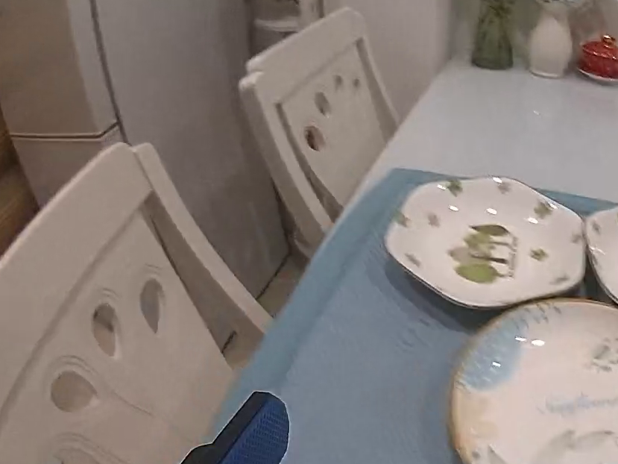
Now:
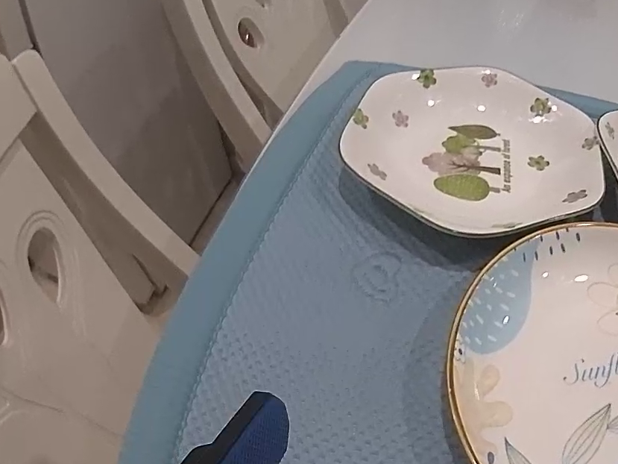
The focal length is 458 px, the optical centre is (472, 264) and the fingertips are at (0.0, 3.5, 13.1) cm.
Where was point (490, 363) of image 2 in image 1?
[484, 396]
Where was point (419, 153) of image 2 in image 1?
[446, 246]
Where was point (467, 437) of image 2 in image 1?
[462, 443]
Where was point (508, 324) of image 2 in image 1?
[499, 370]
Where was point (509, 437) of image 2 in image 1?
[493, 446]
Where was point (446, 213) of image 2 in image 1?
[463, 292]
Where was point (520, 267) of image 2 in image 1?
[512, 331]
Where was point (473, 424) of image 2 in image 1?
[466, 434]
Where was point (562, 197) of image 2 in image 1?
[550, 280]
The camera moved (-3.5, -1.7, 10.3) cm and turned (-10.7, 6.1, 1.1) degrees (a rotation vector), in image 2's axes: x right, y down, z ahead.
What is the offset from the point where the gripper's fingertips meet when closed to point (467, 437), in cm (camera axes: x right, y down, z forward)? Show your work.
Same point in image 1: (462, 443)
Lens distortion: small
Without the rotation = (462, 443) rotated by (10.7, -6.1, -1.1) degrees = (417, 352)
Shift in y = 352 - 437 = -85 px
Pixels from centre = 352 - 264 = 88 px
Depth = (focal length * move down - pixels from centre * move ahead) / shift = (458 * (-1.7) - 88 * 10.3) / (-85) = (-778.6 - 906.4) / (-85) = -1685 / (-85) = 19.8 cm
Right of the camera ~ -0.2 cm
Down from the camera ~ 7.8 cm
From the fingertips = (right, down, depth) - fingertips = (-0.2, 7.8, 19.8) - (0.0, 3.5, 13.1) = (-0.2, 4.3, 6.7) cm
Would the fingertips close on that exact spot? no
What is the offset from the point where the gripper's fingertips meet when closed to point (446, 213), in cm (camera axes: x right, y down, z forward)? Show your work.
Same point in image 1: (463, 292)
Lens distortion: small
Without the rotation = (463, 292) rotated by (10.7, -6.1, -1.1) degrees = (413, 207)
Shift in x = 413 - 446 = -33 px
Pixels from centre = 413 - 472 = -59 px
Depth = (focal length * move right - pixels from centre * move ahead) / shift = (458 * (-3.5) - (-59) * 10.3) / (-33) = (-1603 - (-607.7)) / (-33) = -995.3 / (-33) = 30.2 cm
Right of the camera = (x - centre x) * depth / focal length = (446 - 472) * 30.2 / 458 = -1.7 cm
Down from the camera = (y - centre y) * depth / focal length = (213 - 264) * 30.2 / 458 = -3.4 cm
From the fingertips = (right, down, depth) - fingertips = (-1.7, -3.4, 30.2) - (0.0, 3.5, 13.1) = (-1.7, -6.9, 17.1) cm
Would the fingertips close on that exact spot? no
